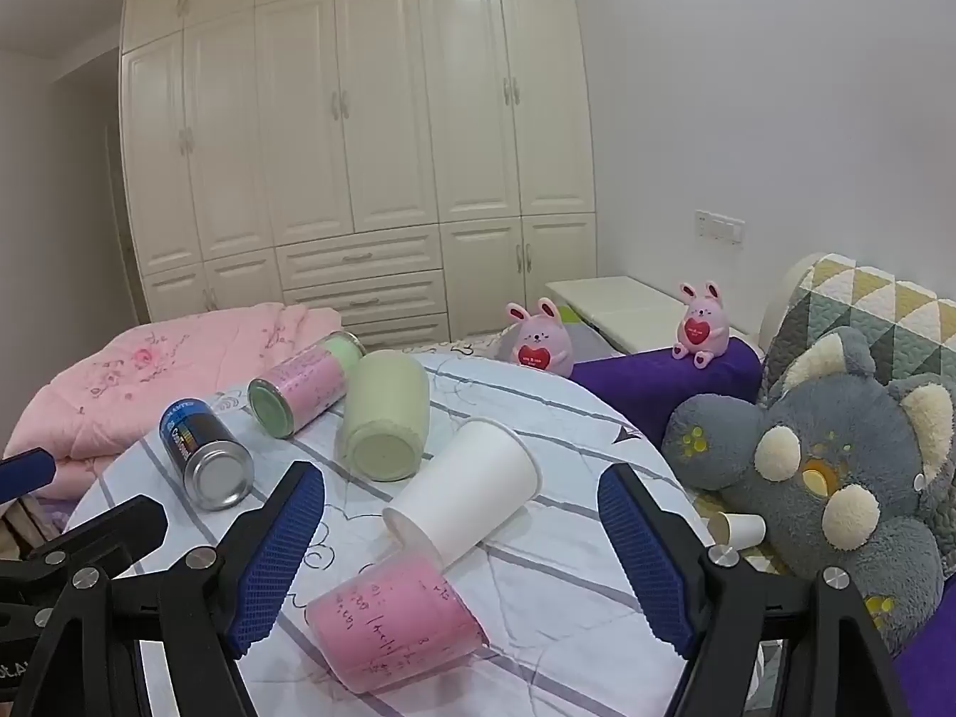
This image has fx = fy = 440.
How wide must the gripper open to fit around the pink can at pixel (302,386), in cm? 6.2 cm
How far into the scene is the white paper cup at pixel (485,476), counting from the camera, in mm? 260 mm
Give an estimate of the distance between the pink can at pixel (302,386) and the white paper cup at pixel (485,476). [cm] 23.1 cm
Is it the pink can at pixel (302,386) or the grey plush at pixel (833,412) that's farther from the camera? the grey plush
